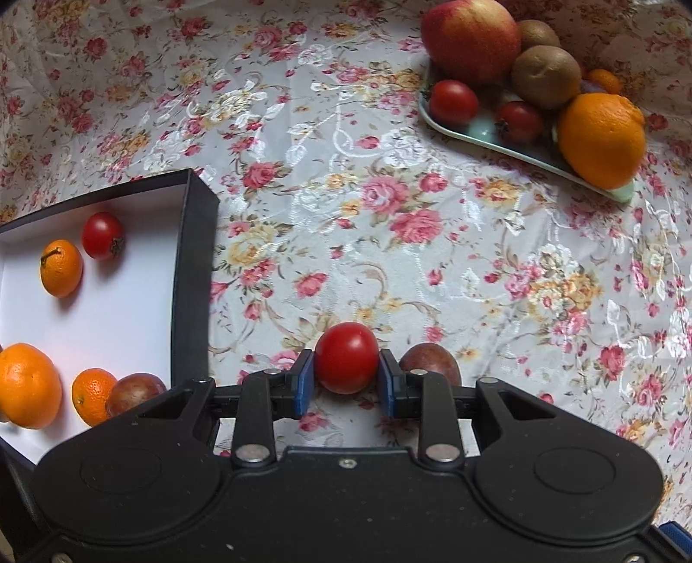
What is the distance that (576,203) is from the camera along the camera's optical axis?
0.589 feet

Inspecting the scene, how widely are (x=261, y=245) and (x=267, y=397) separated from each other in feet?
0.384

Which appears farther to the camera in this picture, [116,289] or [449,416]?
[116,289]

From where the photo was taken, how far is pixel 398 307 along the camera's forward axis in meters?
0.171

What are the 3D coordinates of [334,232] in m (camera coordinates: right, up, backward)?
(-0.009, 0.028, -0.184)

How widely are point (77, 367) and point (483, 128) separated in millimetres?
340

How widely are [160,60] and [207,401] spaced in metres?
0.321

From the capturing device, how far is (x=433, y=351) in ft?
0.456

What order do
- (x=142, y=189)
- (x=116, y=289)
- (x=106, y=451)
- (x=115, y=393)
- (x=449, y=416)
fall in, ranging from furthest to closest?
(x=116, y=289), (x=142, y=189), (x=115, y=393), (x=449, y=416), (x=106, y=451)

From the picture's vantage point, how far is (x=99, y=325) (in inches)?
6.93

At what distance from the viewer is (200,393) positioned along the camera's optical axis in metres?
0.085

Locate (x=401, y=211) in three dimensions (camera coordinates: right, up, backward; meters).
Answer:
(0.030, 0.041, -0.183)

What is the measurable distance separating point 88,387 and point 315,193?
0.189 metres

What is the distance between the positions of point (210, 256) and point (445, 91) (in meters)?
0.179

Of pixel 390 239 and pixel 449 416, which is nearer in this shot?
pixel 449 416

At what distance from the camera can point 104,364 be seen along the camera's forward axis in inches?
6.66

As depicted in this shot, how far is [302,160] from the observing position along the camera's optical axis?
19.8cm

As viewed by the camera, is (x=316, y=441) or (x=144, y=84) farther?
(x=144, y=84)

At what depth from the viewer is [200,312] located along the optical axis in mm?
161

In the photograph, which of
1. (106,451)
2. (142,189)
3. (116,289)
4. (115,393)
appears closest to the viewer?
(106,451)

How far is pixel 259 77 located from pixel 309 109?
6.8cm

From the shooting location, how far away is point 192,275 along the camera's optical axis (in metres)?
0.154

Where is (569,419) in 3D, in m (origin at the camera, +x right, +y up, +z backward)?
(0.055, -0.034, -0.062)
